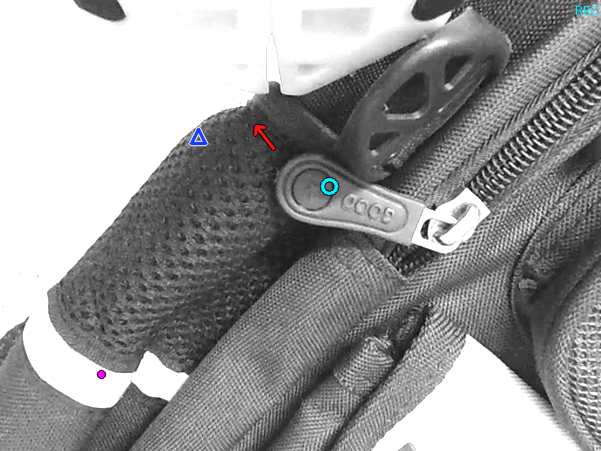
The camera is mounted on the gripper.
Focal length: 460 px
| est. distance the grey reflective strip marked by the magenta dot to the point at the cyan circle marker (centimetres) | 6.4 |
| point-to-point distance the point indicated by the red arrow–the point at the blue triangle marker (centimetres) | 1.2 |
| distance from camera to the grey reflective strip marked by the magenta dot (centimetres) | 9.7 |
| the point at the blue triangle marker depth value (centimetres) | 9.1 |
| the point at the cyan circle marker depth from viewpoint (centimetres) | 8.6 |
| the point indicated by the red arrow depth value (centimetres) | 8.9 |
